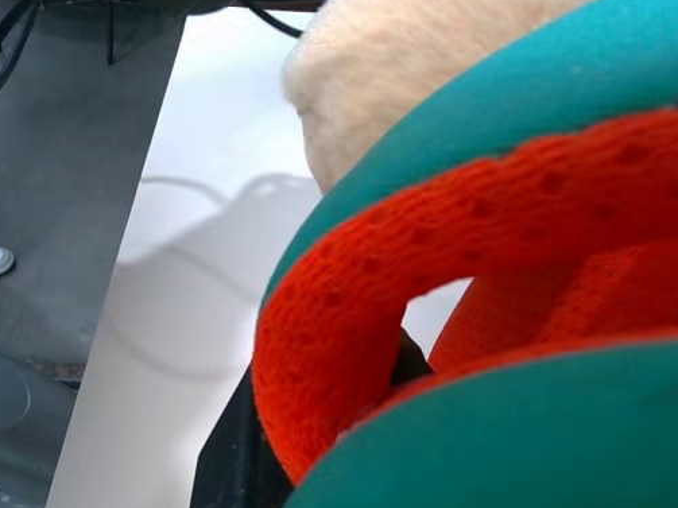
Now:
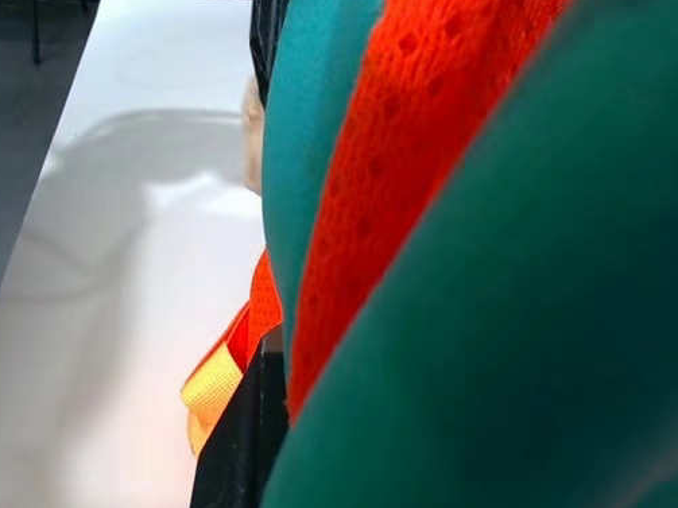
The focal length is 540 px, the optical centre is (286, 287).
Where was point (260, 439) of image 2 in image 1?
on the gripper
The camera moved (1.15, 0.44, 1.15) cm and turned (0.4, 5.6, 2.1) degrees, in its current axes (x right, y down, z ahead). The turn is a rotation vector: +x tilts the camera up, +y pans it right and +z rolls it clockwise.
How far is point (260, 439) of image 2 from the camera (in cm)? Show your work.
Match in image 1: it moves with the camera, so can't triangulate
Depth ≈ 6.7 cm
